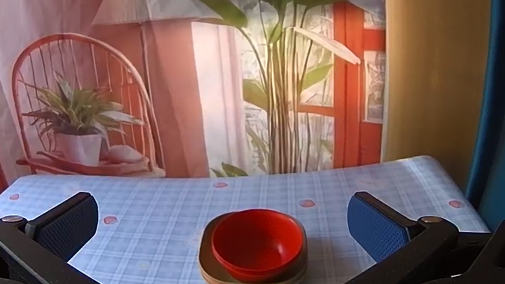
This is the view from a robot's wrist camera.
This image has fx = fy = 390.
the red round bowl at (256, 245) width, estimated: 11.8 centimeters
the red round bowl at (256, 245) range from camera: 51.6 centimeters
